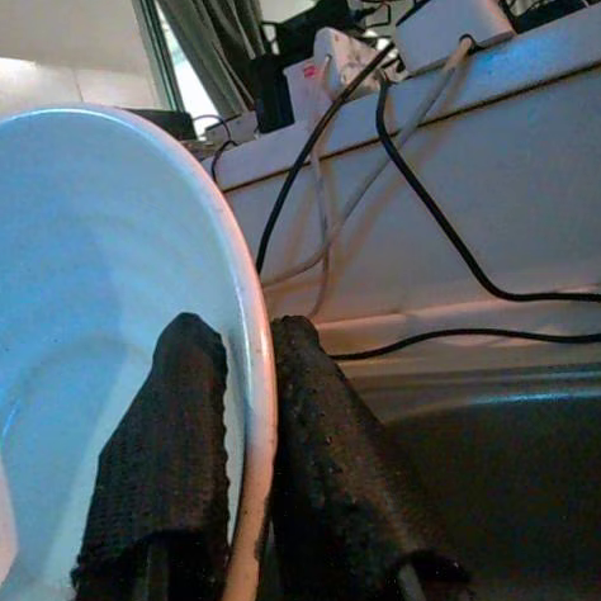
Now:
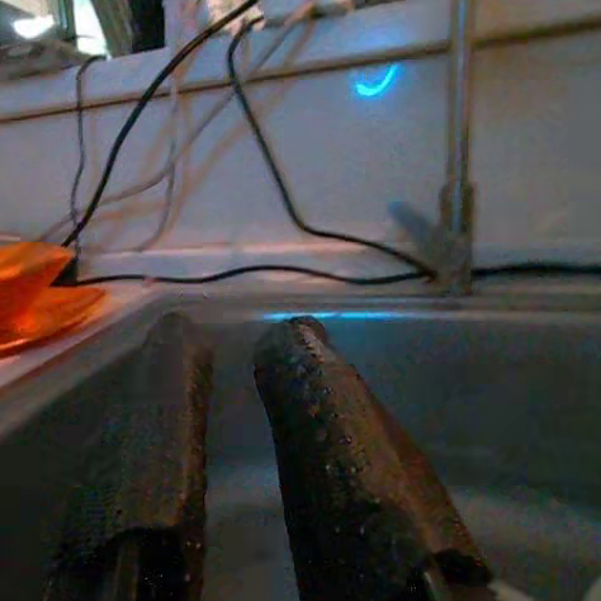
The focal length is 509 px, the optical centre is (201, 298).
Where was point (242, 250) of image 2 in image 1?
[416, 316]
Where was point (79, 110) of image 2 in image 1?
hidden
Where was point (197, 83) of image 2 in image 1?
[338, 147]
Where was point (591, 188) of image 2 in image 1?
out of view
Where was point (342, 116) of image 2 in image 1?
[518, 151]
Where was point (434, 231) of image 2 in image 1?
out of view
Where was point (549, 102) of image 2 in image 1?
out of view
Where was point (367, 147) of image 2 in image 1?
[557, 181]
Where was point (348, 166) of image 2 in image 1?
[535, 207]
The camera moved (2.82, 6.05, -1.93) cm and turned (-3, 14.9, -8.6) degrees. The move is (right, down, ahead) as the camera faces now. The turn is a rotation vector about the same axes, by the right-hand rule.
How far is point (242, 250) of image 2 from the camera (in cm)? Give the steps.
Match in image 1: (416, 316)
Lens distortion: small
With the camera's turn undone = (416, 316) rotated by (3, -14.9, 8.6) degrees = (270, 309)
Disparity in y = 309 − 250 = 59 px
Pixels from centre = 309 − 298 = 11 px
Depth = (focal length × move down − pixels from centre × move ahead) / disparity = (509 × 6.05 − 11 × (-1.93)) / 59 = (3079.45 − (-21.23)) / 59 = 3100.68 / 59 = 52.6 cm
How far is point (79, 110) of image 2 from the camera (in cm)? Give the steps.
Match in image 1: hidden, so can't triangulate
Depth ≈ 55.2 cm
